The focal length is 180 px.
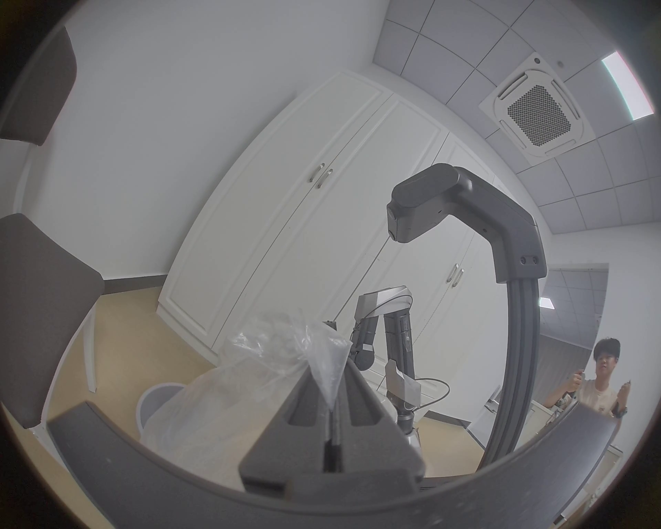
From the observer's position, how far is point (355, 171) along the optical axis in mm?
743

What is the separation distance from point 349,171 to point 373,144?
0.203 m

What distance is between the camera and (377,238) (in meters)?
0.749

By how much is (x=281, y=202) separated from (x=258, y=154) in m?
0.286

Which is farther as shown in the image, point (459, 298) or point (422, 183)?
point (459, 298)

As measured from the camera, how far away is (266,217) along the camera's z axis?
0.730 m

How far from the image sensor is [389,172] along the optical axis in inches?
29.43

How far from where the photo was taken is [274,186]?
28.77 inches

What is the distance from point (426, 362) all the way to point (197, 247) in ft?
4.101

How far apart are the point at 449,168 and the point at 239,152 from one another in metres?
1.139

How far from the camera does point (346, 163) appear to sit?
741mm

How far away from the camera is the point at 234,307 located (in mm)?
725

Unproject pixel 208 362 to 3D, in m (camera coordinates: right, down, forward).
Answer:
(-0.613, 0.494, 0.724)

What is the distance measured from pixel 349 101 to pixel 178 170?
93.2 centimetres

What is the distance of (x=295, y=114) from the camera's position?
2.393ft

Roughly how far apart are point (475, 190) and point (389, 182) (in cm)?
65.3

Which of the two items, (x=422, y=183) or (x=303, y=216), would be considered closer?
(x=422, y=183)

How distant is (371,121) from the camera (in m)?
0.742

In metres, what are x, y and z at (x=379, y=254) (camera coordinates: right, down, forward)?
(0.212, -0.046, 0.749)

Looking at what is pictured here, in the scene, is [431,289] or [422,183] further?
[431,289]

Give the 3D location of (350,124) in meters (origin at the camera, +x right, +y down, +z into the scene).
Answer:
(0.102, -0.696, 0.739)
